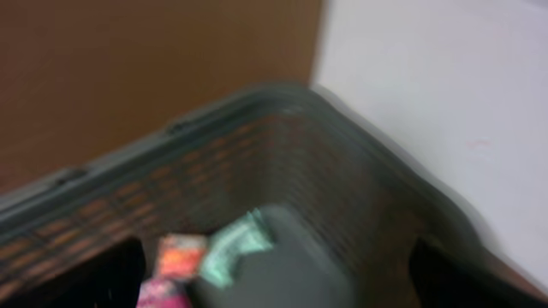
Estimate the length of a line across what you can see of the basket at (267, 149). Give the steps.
Real size ≈ 37.8 cm
Edges: (25, 188), (447, 198)
Size in pixels = sqrt((447 - 25)^2 + (198 - 188)^2) = 422 px
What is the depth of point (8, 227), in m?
0.239
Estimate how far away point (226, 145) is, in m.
0.335
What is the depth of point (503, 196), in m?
0.450
